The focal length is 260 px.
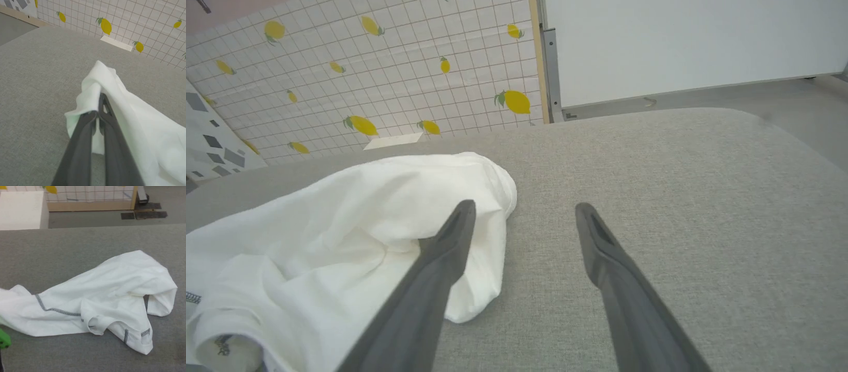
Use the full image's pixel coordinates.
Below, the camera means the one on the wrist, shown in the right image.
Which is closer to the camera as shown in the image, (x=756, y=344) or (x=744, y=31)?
(x=756, y=344)

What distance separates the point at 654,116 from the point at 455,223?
37.1 cm

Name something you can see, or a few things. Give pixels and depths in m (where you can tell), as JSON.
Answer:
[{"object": "lemon-print wall", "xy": [392, 77], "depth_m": 0.834}, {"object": "cloth", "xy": [341, 222]}]

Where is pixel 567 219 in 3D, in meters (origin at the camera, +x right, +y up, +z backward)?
(0.046, -0.031, -0.231)

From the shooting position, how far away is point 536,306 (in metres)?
0.179

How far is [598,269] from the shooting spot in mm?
83

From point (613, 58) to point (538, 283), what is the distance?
0.986m

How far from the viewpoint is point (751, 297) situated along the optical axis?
16.8cm

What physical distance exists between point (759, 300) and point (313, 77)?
3.865ft

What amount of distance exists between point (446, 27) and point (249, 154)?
1.086 m

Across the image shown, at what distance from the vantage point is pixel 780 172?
24.9 centimetres

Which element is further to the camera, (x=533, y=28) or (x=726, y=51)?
(x=726, y=51)

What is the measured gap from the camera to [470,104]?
2.908ft

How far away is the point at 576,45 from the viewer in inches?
36.09

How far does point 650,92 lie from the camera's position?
101.4 cm

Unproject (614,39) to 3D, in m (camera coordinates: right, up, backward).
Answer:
(0.348, 0.522, -0.897)

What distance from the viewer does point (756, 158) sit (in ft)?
0.880

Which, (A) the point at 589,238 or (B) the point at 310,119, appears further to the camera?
(B) the point at 310,119
